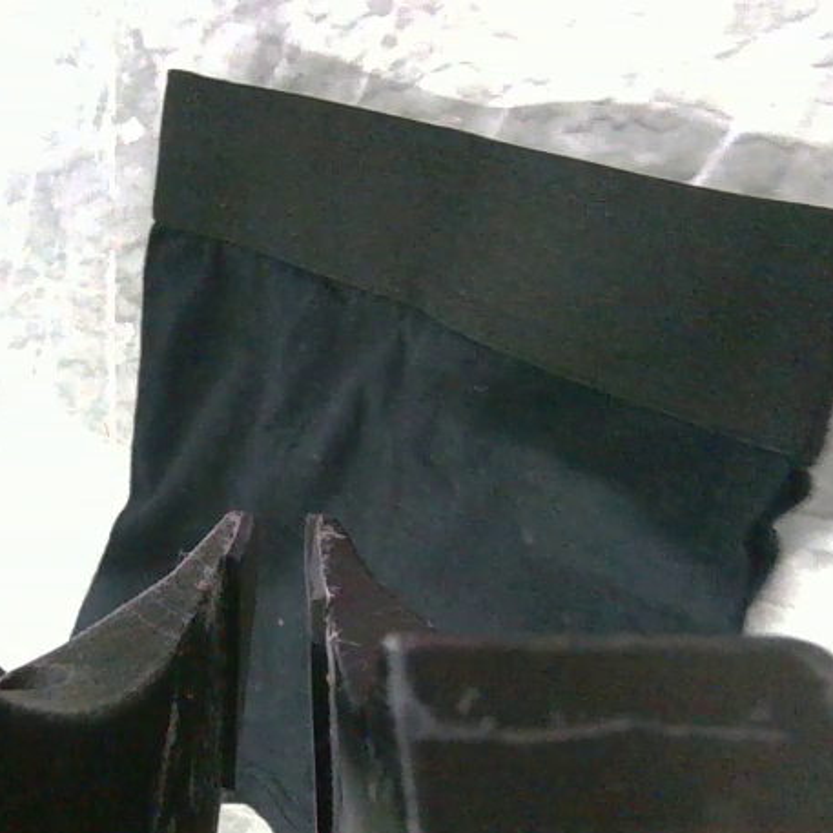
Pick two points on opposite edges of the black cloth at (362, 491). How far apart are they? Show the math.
Actual size ≈ 16.9 cm
Opposite edges: (133, 443), (764, 577)
Size in the image = √((764 - 133)² + (577 - 443)²) = 645 px
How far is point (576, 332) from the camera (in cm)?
15.4
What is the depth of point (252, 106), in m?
0.183
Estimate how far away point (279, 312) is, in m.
0.201
